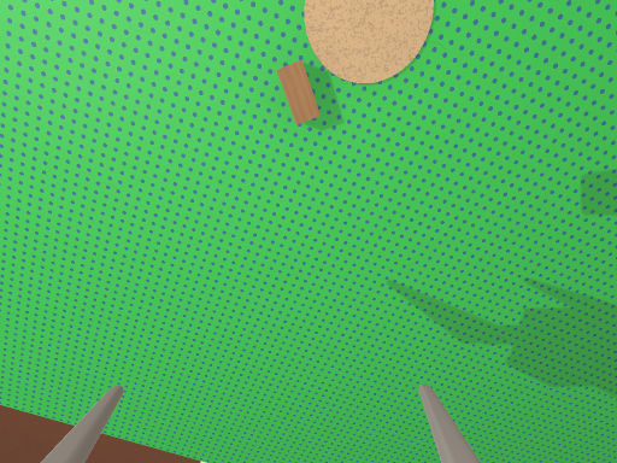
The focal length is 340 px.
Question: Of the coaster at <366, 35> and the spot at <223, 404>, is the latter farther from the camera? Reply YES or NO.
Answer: YES

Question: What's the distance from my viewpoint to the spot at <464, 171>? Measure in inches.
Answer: about 11.0 in

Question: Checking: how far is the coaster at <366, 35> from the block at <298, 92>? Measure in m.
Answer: about 0.065 m

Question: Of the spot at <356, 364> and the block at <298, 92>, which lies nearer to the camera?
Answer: the block at <298, 92>

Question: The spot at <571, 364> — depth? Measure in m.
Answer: about 0.361 m

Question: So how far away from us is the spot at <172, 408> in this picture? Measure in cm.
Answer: about 39.5 cm

